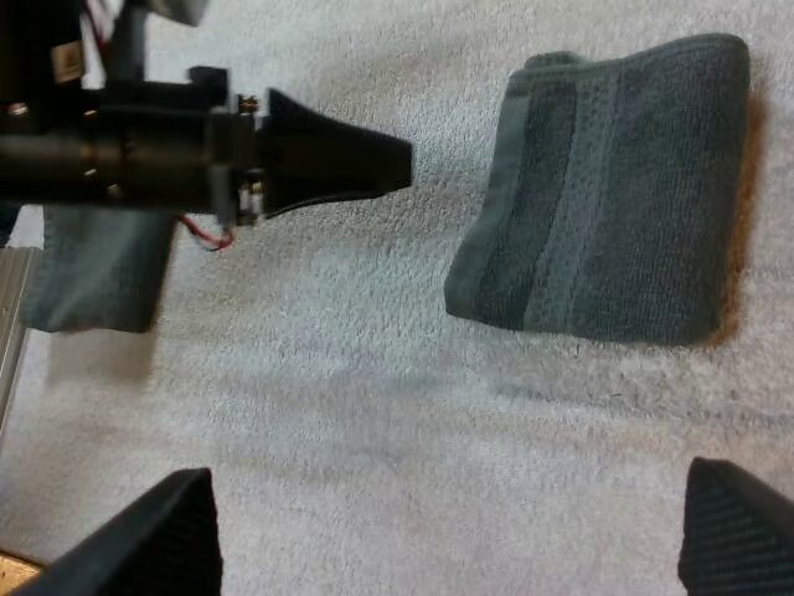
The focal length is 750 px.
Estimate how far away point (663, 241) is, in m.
0.348
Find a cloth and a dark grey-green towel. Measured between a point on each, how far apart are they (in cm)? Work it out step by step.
Cloth: pixel (395, 446), depth: about 42.1 cm
Dark grey-green towel: pixel (599, 236), depth: about 37.3 cm
Offset in the image plane: about 15.1 cm
Depth offset = 42.1 - 37.3 = 4.8 cm
Distance = sqrt(offset in the image plane^2 + depth offset^2) = sqrt(15.1^2 + 4.8^2) = 15.8 cm
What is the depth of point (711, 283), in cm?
33.4
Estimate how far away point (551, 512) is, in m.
0.362
